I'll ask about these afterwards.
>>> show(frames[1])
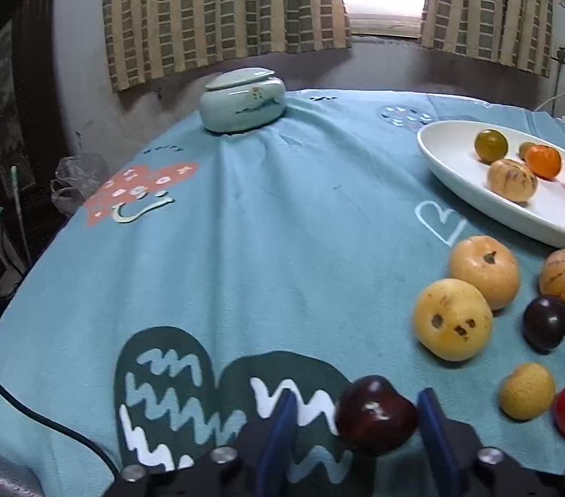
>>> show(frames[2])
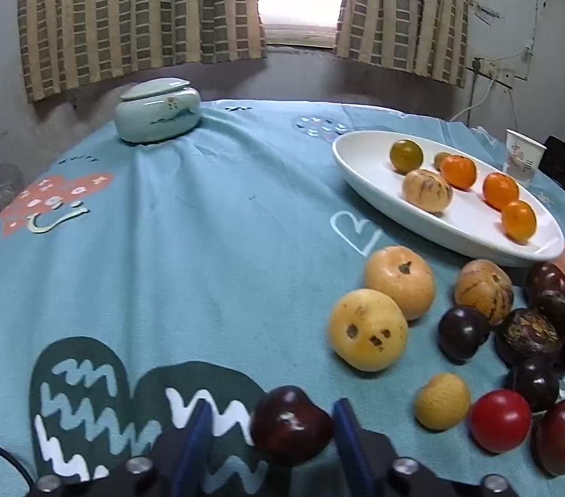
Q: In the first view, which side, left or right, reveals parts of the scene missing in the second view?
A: Left.
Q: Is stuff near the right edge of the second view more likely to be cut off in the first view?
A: Yes.
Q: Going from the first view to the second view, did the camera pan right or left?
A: Right.
